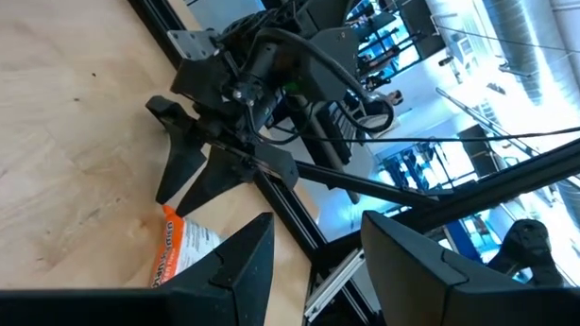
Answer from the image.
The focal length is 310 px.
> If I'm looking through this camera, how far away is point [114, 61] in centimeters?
34.7 cm
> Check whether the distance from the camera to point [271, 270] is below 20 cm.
Yes
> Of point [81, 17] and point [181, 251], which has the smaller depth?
Point [181, 251]
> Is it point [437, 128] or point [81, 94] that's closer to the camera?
Point [81, 94]
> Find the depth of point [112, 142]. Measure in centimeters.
29.4 cm
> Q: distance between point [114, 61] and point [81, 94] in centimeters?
7.9 cm
